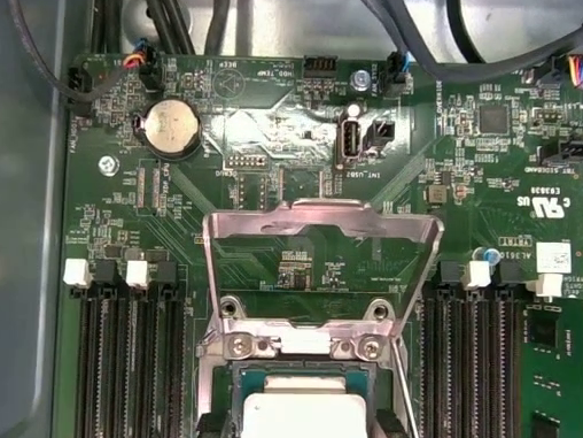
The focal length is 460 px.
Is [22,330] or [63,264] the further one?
[63,264]

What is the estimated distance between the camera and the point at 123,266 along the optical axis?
0.540 feet

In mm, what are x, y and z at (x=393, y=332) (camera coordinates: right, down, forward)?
(37, 41, 165)

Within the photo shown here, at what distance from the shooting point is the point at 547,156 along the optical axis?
17.9 centimetres

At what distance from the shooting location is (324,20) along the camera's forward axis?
197 millimetres

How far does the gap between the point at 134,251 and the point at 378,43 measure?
0.430 feet

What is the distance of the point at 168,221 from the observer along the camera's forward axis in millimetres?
168

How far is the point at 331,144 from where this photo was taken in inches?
6.90

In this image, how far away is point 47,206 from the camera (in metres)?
0.16

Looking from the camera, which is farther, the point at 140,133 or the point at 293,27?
the point at 293,27

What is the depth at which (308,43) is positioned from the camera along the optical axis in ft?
0.64

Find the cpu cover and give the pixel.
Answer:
[321, 216]

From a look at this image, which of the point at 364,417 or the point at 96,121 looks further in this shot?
the point at 96,121

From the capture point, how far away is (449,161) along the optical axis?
17.7cm

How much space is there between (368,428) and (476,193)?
0.311 ft

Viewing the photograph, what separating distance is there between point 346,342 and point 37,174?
0.400ft

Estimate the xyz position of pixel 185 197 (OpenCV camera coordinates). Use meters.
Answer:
(-0.040, -0.008, 0.169)

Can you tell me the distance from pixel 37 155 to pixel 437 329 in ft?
0.50
